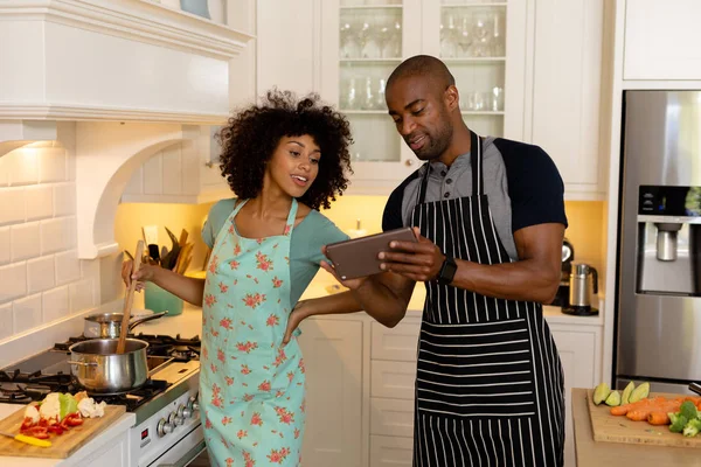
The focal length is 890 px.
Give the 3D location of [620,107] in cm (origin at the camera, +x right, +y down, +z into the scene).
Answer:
(99, -46, 329)

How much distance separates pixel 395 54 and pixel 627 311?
1.37 m

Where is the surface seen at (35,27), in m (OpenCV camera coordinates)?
(-0.64, -0.42, 1.83)

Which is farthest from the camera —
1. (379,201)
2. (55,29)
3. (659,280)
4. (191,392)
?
(379,201)

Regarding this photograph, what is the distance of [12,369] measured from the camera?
2393 mm

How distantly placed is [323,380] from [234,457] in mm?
1412

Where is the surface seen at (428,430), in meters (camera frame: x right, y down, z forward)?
(0.19, 0.48, 2.20)

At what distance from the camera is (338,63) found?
369cm

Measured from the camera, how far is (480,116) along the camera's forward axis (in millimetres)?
3615

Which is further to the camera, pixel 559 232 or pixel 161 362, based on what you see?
pixel 161 362

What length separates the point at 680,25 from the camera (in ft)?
10.6

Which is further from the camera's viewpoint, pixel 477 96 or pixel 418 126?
pixel 477 96

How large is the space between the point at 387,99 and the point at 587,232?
6.64ft

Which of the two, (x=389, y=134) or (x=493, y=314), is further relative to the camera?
(x=389, y=134)

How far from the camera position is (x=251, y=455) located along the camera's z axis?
7.19ft

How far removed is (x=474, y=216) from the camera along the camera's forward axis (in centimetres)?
212

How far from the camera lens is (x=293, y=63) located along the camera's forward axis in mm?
3713

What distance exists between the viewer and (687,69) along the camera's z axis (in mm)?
3238

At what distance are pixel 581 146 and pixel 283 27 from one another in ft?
4.29

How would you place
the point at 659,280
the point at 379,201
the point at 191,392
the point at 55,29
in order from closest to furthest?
the point at 55,29, the point at 191,392, the point at 659,280, the point at 379,201

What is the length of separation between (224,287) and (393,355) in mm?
1446

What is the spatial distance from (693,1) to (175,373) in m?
2.24

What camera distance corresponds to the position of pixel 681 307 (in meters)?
3.24
